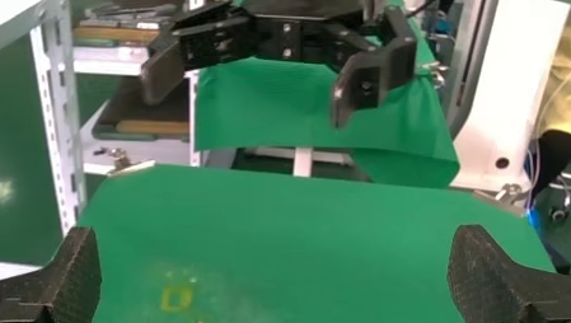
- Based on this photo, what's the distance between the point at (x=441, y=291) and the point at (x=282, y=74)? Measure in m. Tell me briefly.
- I'd say 0.79 m.
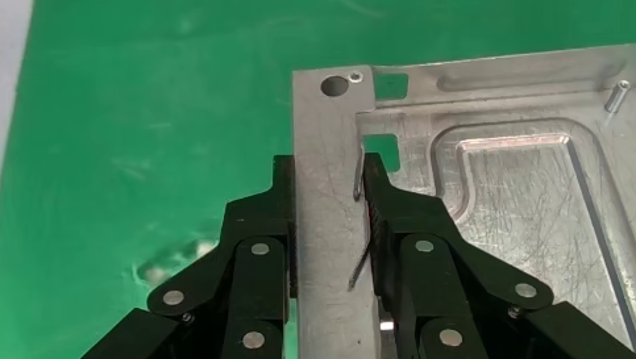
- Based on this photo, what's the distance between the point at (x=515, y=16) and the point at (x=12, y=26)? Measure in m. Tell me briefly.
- I'd say 0.37 m.
